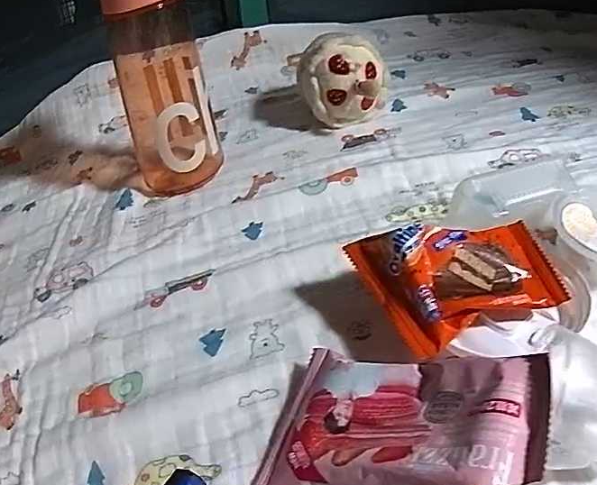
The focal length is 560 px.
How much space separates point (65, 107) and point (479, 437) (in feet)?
1.970

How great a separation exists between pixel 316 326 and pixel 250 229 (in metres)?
0.115

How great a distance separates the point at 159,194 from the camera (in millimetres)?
475

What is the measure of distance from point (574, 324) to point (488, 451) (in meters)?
0.121

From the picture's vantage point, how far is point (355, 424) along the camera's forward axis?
237 mm

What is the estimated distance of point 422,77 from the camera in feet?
1.955

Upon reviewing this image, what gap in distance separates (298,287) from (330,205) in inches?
3.42

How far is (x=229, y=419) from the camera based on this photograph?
0.903ft

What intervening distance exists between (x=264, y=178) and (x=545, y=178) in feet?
0.755

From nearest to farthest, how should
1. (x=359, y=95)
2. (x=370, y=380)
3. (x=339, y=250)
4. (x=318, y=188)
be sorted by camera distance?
(x=370, y=380) < (x=339, y=250) < (x=318, y=188) < (x=359, y=95)

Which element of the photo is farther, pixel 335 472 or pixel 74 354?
pixel 74 354

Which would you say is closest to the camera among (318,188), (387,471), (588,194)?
(387,471)

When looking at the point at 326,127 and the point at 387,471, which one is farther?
the point at 326,127

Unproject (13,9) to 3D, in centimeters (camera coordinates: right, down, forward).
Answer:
(-35.6, -28.4, 56.7)

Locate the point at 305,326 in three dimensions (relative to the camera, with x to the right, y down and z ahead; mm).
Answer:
(4, 48, 319)

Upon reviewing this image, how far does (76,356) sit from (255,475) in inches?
6.07

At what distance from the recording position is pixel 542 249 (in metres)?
0.293

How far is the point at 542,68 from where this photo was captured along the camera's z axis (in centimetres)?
59.2

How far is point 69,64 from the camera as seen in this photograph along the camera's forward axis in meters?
0.622

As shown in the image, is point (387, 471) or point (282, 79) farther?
point (282, 79)

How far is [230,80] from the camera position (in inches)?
25.26

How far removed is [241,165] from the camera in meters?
0.492

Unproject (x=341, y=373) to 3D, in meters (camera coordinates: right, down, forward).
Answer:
(0.020, 0.062, 0.257)
